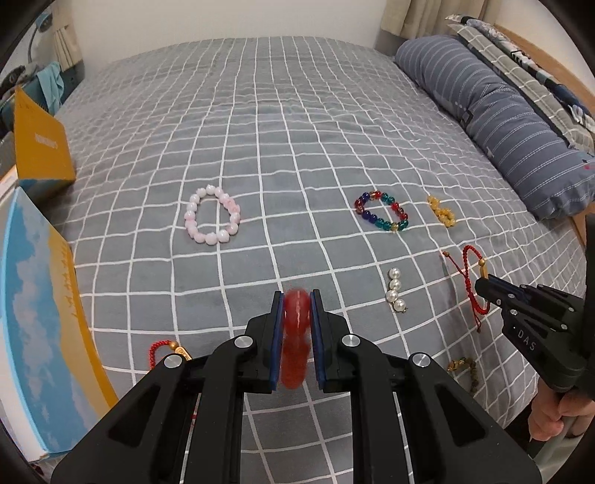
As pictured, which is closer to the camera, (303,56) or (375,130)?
(375,130)

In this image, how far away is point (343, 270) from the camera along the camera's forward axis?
0.215 metres

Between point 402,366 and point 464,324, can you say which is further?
point 464,324

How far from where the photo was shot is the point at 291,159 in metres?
0.304

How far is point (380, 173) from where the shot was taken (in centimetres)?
30.8

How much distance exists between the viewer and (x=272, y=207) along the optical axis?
0.817 feet

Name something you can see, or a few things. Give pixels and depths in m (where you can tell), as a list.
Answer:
- multicolour bracelet [372,217]
- pink bead bracelet [191,221]
- striped pillow [502,123]
- grey checked bedspread [297,130]: 0.354 m
- red bead bracelet [295,316]

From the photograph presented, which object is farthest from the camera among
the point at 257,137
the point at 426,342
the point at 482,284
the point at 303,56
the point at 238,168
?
the point at 303,56

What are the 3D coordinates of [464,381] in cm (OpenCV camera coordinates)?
(18.0, 14.6, 16.1)

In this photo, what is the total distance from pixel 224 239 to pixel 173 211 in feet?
0.255

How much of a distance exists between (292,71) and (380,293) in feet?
2.200

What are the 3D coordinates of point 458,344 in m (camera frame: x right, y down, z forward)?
(0.178, 0.109, 0.185)

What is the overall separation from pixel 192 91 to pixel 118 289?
51.0 centimetres

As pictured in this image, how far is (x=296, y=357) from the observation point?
11.0 centimetres

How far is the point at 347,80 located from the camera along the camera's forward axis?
0.560 metres

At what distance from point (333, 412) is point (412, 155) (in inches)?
16.31

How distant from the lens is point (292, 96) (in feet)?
1.454

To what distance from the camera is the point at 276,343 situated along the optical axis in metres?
0.075
